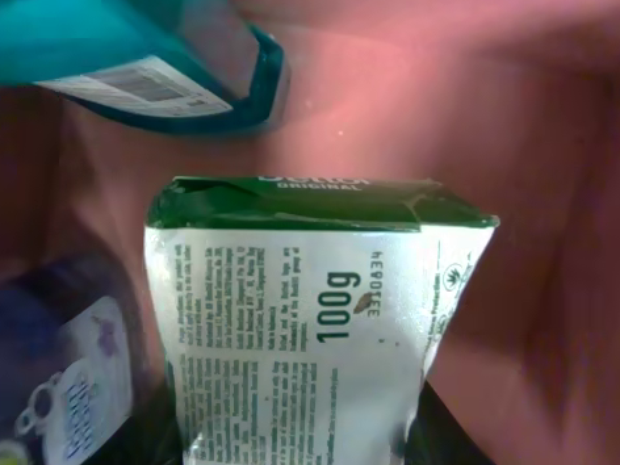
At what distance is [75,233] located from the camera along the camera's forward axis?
0.167 metres

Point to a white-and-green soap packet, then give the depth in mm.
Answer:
(309,311), 67 mm

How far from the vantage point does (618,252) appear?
12.7 cm

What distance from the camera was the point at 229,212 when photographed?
0.203ft

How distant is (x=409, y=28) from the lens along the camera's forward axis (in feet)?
0.465

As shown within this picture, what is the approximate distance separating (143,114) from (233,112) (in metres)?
0.025

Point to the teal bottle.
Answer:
(112,55)

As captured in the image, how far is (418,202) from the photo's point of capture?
0.069 meters

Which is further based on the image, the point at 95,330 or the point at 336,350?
the point at 95,330

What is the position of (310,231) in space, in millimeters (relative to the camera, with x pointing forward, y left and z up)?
(62, 0, 0)

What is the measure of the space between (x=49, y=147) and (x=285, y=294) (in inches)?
5.55

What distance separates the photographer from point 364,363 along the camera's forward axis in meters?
0.071

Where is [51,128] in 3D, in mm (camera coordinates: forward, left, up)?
(156, 101, 41)

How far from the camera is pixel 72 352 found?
0.120 m

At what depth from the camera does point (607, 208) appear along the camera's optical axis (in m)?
0.136

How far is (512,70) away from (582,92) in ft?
0.074

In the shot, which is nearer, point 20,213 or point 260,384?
point 260,384

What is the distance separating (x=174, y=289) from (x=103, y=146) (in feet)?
0.416

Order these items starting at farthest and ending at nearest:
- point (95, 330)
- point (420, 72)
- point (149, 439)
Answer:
1. point (420, 72)
2. point (95, 330)
3. point (149, 439)
